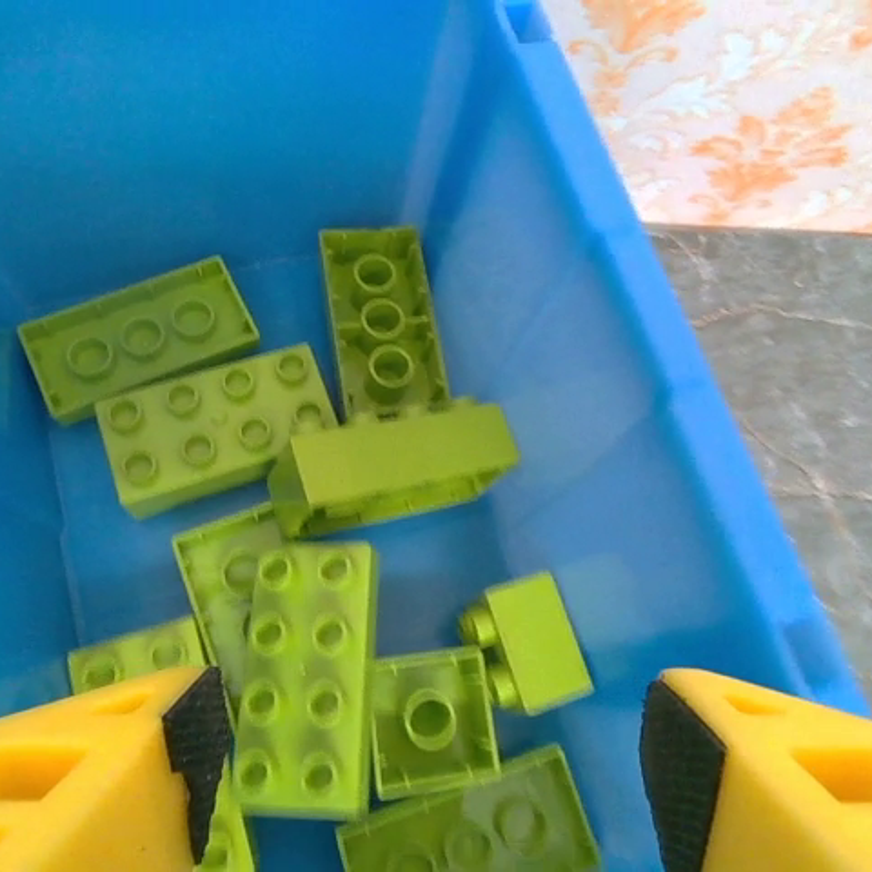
(1) Which way must the lime green lego located at (157, 327) move to reach the lime green brick located at (302, 722), left or right?
Solution: right
(2) Is the lime green brick located at (302, 722) narrower than 1.9 cm or not? Return a boolean.
Solution: false
(3) Judging by the image, which way, down or up, should the lime green brick located at (302, 722) go to reach the lime green lego located at (157, 327)?
Solution: up
